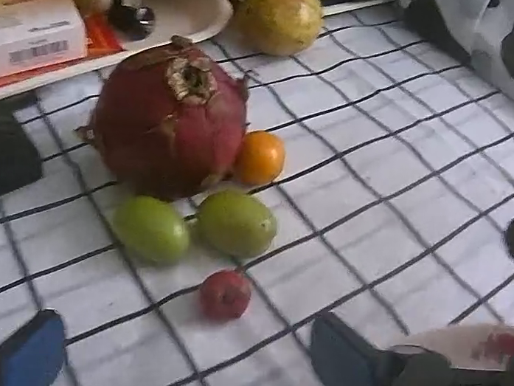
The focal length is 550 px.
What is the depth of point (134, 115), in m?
0.247
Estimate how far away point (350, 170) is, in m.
0.308
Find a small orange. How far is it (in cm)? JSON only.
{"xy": [260, 158], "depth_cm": 28.5}
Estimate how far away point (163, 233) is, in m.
0.250
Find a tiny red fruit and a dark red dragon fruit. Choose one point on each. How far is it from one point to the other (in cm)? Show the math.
Tiny red fruit: at (226, 294), depth: about 23.2 cm
Dark red dragon fruit: at (167, 121), depth: about 24.3 cm
Difference across the image: about 7.9 cm
Depth difference = 24.3 - 23.2 = 1.1 cm
Distance = sqrt(difference across the image^2 + depth difference^2) = sqrt(7.9^2 + 1.1^2) = 8.0 cm
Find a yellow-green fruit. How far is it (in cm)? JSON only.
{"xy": [280, 18], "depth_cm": 36.0}
